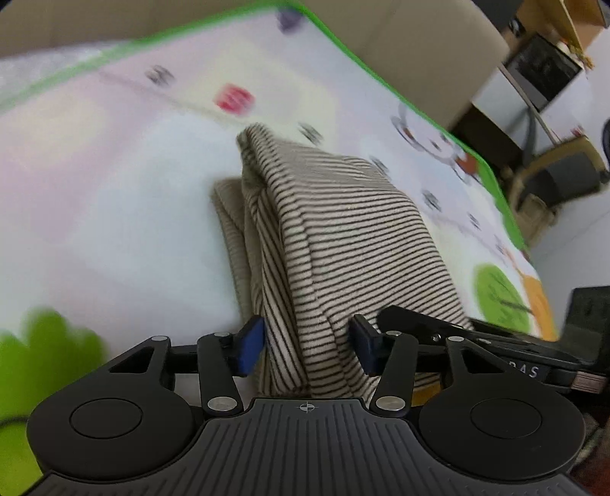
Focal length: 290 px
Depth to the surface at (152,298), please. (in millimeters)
About 162mm
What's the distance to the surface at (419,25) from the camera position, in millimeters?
About 376mm
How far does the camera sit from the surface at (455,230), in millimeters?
About 369mm
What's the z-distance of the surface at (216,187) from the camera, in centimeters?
About 21.6cm
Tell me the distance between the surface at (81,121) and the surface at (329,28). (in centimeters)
About 40.4cm
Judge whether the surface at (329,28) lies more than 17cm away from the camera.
Yes
